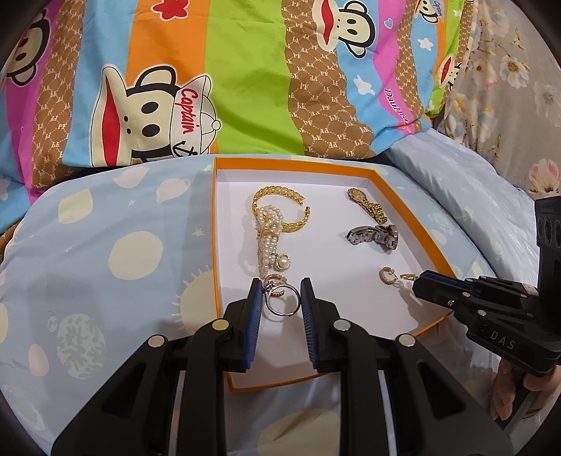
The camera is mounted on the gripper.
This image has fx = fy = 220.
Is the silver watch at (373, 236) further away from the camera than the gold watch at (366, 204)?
no

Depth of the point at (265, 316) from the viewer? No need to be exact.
13 centimetres

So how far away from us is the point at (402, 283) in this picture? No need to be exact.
17 centimetres

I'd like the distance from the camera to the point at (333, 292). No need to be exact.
16 centimetres

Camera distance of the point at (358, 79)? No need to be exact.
39 centimetres

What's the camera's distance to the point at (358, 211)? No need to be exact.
24 centimetres

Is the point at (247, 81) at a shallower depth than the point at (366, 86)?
yes

